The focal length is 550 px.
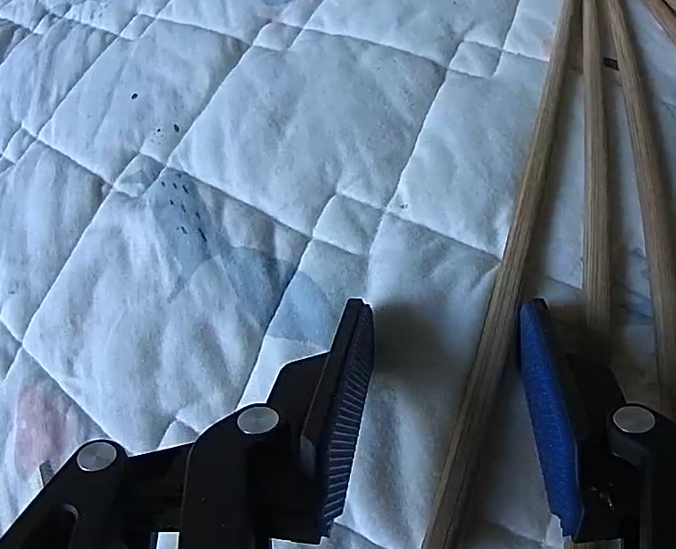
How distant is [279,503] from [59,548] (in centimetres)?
3.5

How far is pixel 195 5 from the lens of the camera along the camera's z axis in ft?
0.74

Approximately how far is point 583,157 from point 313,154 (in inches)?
3.23

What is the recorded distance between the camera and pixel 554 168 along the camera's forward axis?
5.77 inches

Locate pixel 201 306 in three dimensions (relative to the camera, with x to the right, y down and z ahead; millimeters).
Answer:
(-38, 9, 148)

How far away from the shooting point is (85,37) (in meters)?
0.23

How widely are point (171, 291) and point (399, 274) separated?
0.07 metres

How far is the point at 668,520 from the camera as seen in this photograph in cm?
5.6

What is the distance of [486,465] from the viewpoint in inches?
4.52

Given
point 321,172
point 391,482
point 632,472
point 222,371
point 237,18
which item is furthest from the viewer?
point 237,18

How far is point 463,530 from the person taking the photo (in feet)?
0.36

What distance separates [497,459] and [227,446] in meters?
0.06

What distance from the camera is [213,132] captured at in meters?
0.18

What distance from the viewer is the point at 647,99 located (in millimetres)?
153

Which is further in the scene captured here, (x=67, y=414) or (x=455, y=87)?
(x=455, y=87)

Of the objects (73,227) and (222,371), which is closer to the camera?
(222,371)

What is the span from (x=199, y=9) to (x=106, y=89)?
57 millimetres

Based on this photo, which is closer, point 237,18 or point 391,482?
point 391,482

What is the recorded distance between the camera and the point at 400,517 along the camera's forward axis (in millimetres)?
114

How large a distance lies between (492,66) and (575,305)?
91 millimetres

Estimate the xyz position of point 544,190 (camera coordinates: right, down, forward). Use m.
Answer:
(0.057, -0.023, 0.144)

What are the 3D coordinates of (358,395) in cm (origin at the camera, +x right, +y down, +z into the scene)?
(0.4, 2.6, 11.4)

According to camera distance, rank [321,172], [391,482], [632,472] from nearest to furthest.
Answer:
[632,472] → [391,482] → [321,172]
